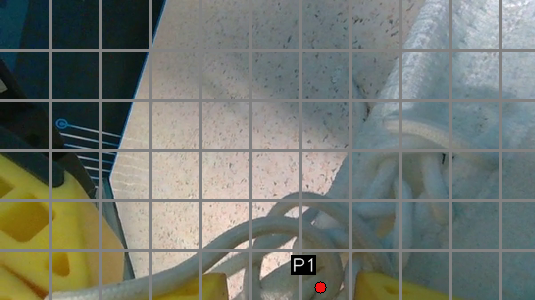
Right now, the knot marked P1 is 1.0 centimeters from the gripper tips.
